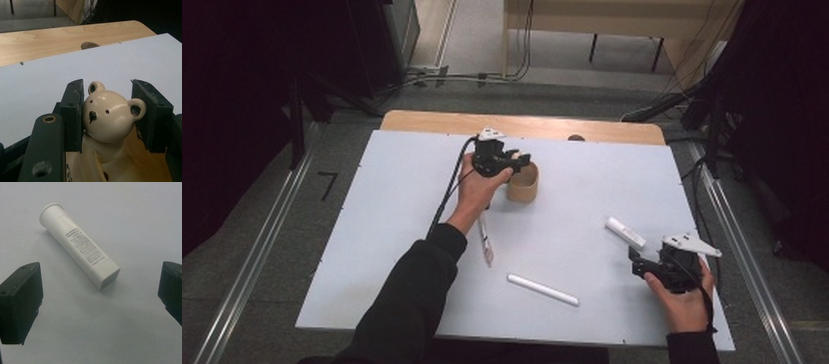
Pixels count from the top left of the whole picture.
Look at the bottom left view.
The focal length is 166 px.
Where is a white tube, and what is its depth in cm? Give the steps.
Location: (80, 246)
Edges: (69, 253), (88, 235)
Size in pixels = √((88 - 69)² + (253 - 235)²) = 26 px
Physical size ≈ 2.1 cm
Distance = focal length · physical size / size in pixels = 166 · 2.1 / 26 = 13.4 cm
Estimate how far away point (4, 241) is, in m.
0.16
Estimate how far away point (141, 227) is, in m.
0.17
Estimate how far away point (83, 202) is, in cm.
19.3
